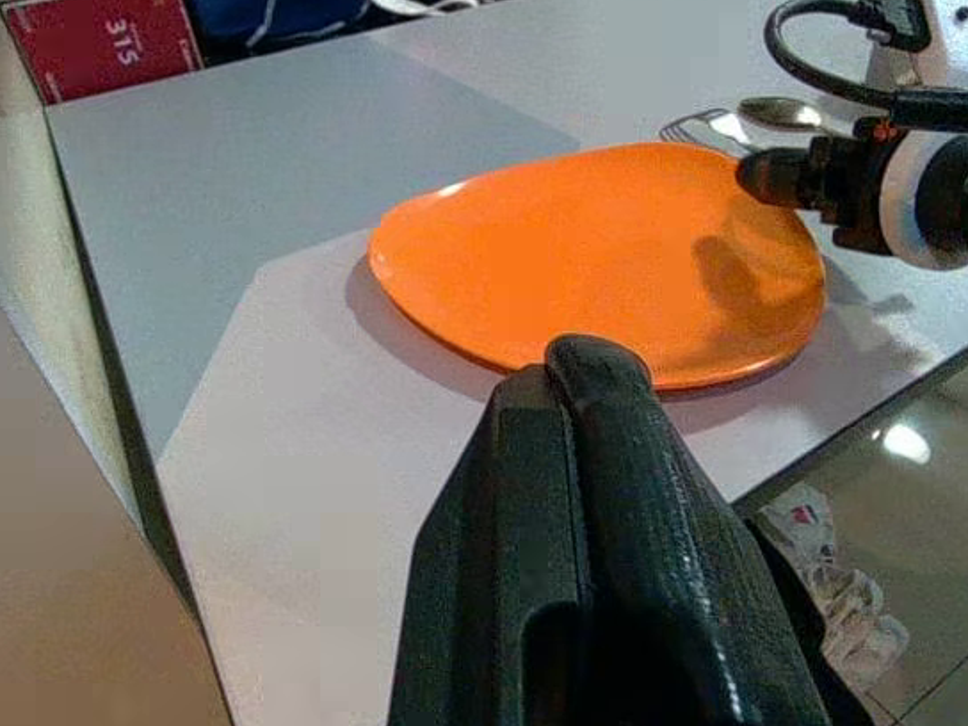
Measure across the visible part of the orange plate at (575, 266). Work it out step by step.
Real size ≈ 22.3 cm
Opposite edges: (372, 266), (821, 266)
Apparent size = 821 - 372 = 449 px
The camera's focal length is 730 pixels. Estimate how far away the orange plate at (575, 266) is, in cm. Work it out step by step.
Distance = focal length * real size / apparent size = 730 * 22.3 / 449 = 36.3 cm
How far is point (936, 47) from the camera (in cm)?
27.1
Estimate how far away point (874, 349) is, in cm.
31.2
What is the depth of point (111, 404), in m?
0.329
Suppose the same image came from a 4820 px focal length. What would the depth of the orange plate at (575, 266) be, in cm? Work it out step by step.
Distance = focal length * real size / apparent size = 4820 * 22.3 / 449 = 239.4 cm
